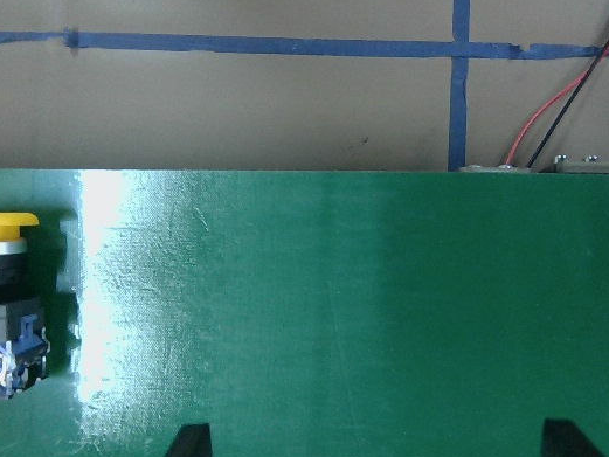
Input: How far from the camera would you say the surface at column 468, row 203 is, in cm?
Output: 24.8 centimetres
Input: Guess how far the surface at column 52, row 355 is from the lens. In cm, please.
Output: 26.0 centimetres
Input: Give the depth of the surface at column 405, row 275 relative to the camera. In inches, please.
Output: 9.8 inches
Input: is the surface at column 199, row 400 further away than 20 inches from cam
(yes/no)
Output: no
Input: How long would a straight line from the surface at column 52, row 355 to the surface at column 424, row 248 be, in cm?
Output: 18.2 centimetres
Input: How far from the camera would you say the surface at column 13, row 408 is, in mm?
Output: 258 millimetres
